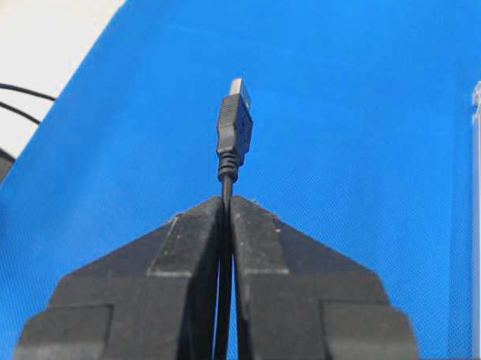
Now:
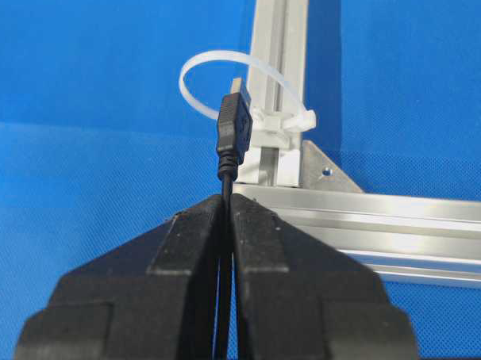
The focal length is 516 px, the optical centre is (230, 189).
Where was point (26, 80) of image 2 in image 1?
out of view
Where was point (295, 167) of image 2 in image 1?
out of view
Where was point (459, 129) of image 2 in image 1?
out of view
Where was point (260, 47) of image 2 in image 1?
out of view
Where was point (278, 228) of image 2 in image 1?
on the gripper
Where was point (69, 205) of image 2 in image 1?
out of view
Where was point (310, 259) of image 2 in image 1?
on the gripper
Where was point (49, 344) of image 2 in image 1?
on the gripper
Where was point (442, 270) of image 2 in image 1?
out of view
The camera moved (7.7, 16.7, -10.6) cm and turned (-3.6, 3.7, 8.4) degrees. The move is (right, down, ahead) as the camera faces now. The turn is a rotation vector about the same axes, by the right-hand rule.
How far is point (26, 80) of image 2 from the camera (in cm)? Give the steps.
Same point in image 1: out of view, so can't triangulate
Estimated depth ≈ 30.3 cm
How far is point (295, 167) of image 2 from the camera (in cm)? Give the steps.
Same point in image 1: out of view, so can't triangulate
Estimated depth ≈ 23.1 cm
